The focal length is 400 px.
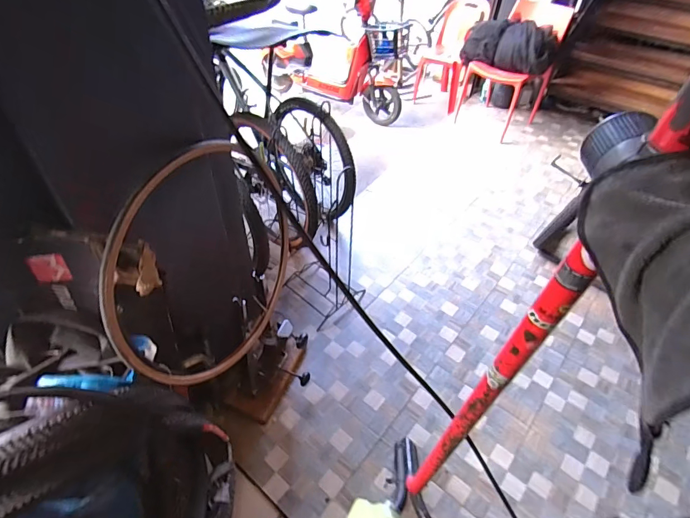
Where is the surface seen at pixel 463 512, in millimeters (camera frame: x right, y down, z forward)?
(382, 825, 1318)

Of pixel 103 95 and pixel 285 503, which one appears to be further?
pixel 285 503

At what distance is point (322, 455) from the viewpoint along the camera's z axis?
1404 mm

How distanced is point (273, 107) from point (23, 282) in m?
1.695

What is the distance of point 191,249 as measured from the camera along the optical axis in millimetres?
1067

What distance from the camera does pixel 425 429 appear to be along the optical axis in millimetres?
1484

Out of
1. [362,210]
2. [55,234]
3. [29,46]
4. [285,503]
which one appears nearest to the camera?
[29,46]

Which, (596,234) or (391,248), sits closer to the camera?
(596,234)

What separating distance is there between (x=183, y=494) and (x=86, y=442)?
374mm

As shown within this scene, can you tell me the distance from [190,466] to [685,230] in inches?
46.45

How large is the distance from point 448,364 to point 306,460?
69.1cm

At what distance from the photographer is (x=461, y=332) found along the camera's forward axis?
1804 millimetres

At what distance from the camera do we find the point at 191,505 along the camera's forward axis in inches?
39.69

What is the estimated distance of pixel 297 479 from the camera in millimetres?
1341

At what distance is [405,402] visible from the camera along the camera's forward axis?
1.551m

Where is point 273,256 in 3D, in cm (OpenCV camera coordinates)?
(-31.2, -1.0, 172.5)

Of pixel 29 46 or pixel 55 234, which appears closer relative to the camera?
pixel 29 46

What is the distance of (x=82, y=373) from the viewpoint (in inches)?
34.40

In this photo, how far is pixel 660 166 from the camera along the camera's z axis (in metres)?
0.332

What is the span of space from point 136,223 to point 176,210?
13.1 cm

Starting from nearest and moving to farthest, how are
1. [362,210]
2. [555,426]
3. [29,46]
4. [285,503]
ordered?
1. [29,46]
2. [285,503]
3. [555,426]
4. [362,210]

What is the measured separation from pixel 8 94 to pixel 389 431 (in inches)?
56.28

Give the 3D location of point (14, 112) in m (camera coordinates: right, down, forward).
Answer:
(-0.582, -0.257, 0.680)
